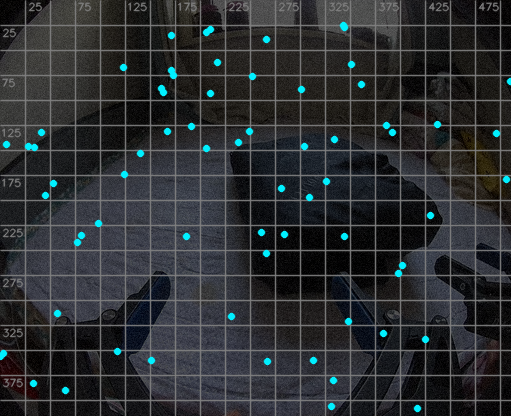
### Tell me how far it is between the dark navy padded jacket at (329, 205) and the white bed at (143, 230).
Estimated: 34.5 cm.

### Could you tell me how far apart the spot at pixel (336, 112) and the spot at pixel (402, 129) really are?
Roughly 39.4 cm in a straight line.

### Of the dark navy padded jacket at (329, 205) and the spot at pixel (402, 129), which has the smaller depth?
The dark navy padded jacket at (329, 205).

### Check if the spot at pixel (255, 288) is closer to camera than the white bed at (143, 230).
yes

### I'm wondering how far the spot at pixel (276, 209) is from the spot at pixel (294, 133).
roughly 65.9 cm

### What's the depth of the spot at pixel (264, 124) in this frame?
Roughly 87.5 cm from the viewpoint.

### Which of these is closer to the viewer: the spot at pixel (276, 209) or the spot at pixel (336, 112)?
The spot at pixel (276, 209), by the look of it.

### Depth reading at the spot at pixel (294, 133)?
Depth: 75.7 cm.

